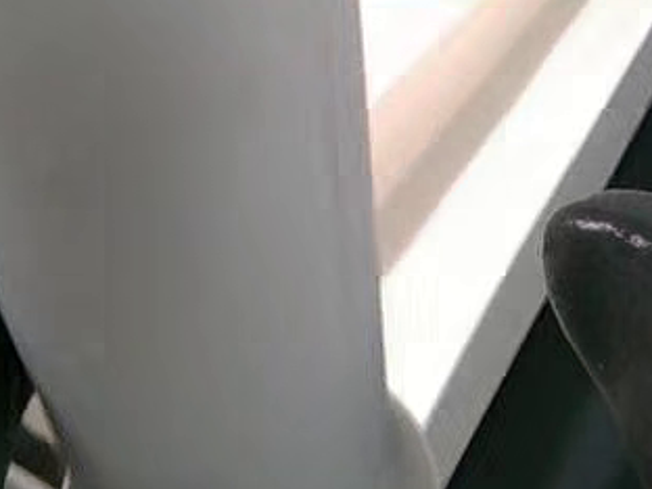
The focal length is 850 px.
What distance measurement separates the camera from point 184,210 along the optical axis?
0.198 feet

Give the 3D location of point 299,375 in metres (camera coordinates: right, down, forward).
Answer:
(-0.002, 0.011, 0.072)

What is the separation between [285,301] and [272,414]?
11 mm

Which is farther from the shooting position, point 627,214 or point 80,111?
point 627,214

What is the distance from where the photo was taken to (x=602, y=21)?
0.328 meters

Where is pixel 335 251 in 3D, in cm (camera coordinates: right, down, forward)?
(0.1, 0.0, 6.9)

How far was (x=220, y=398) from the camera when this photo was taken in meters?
0.070

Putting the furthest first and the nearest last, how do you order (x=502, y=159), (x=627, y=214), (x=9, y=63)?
(x=502, y=159) > (x=627, y=214) > (x=9, y=63)

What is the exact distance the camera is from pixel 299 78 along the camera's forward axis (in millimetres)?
60

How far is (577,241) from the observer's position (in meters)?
0.095

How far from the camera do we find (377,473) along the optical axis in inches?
3.40

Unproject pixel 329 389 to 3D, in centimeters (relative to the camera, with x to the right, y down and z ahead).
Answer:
(0.0, 1.2, 7.5)

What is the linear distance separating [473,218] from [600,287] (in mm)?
165

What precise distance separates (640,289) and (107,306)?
5.1 cm

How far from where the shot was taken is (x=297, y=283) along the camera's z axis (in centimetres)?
6.7

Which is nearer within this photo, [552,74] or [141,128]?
[141,128]

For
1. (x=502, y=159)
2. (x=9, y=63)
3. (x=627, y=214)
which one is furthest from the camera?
(x=502, y=159)

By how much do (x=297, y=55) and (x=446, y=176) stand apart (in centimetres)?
21.5

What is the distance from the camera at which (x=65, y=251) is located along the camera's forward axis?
61 mm

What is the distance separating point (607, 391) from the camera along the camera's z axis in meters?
0.093

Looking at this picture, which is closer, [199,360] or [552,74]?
[199,360]

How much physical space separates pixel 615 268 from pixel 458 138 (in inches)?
7.87
